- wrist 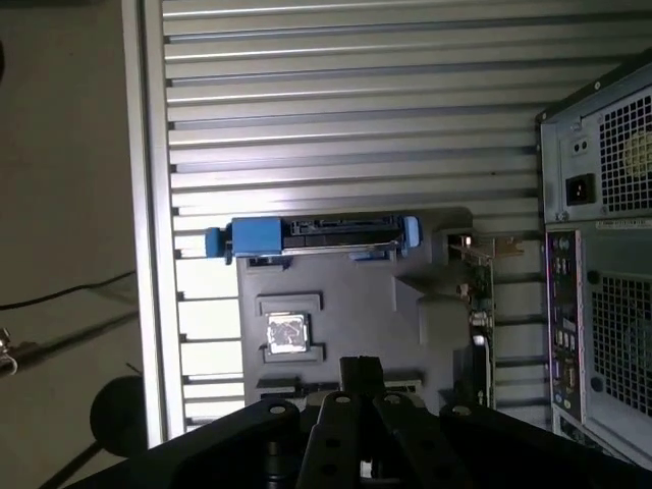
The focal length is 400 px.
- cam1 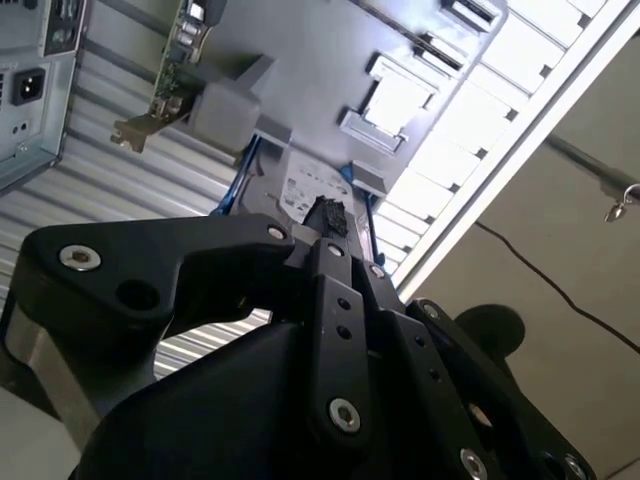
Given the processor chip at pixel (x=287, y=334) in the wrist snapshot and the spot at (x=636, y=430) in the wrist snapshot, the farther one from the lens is the processor chip at pixel (x=287, y=334) in the wrist snapshot.
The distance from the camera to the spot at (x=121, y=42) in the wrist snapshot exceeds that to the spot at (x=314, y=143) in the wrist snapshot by 796 millimeters.
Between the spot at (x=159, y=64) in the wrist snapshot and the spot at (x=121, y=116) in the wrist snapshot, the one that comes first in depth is the spot at (x=159, y=64) in the wrist snapshot.
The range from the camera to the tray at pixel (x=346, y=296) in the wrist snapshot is 366 millimeters.
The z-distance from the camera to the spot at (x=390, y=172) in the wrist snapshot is 371 millimeters.
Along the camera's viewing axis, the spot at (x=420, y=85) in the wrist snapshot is 369 millimeters out.
